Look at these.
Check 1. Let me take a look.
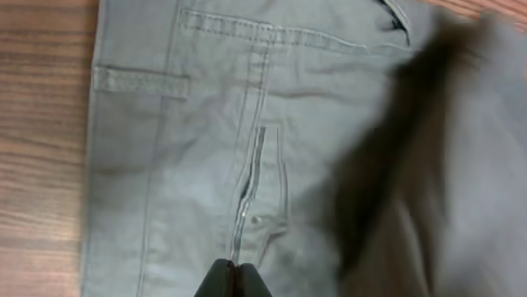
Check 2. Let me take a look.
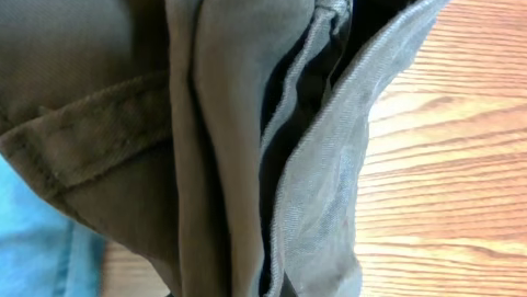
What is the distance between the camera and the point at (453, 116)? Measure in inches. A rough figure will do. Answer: 12 in.
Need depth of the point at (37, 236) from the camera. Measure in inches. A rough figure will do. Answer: 9 in.
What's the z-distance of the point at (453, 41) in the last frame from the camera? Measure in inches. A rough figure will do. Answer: 12 in.
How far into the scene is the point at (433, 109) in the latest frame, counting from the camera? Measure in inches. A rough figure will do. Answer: 12 in.
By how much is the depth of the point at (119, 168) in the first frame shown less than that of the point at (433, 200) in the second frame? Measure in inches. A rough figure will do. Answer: 3 in.
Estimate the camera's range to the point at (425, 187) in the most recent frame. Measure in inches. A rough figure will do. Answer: 12 in.
